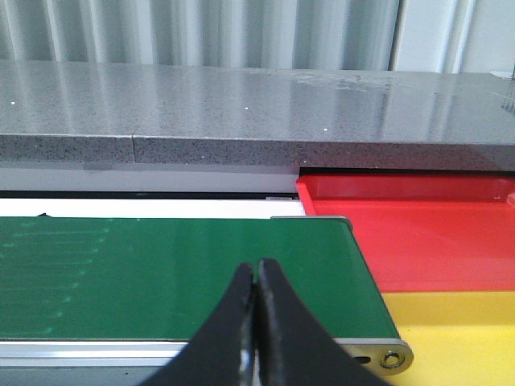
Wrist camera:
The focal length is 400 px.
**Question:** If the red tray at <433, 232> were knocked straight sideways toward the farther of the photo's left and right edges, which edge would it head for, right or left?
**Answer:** left

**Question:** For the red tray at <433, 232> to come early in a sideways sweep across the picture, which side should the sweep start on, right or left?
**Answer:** right

